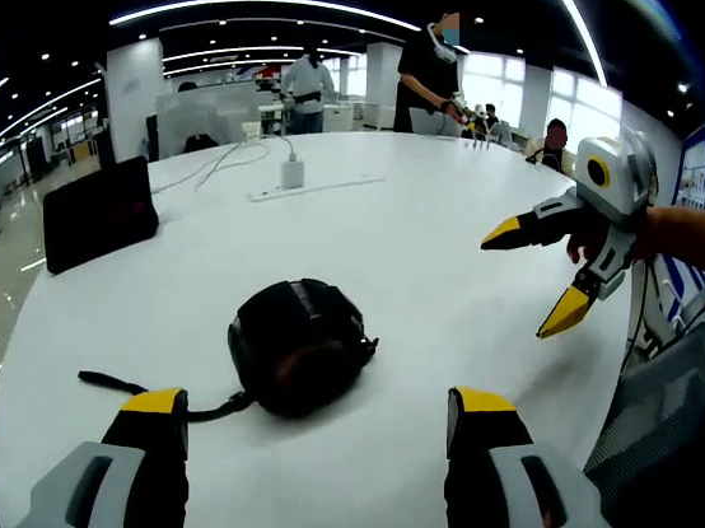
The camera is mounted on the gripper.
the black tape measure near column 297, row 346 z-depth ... 0.14 metres
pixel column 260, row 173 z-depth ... 0.58 metres
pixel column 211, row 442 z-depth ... 0.14 metres
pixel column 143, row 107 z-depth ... 2.96 metres
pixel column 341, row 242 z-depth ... 0.36 metres
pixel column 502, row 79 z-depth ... 4.10 metres
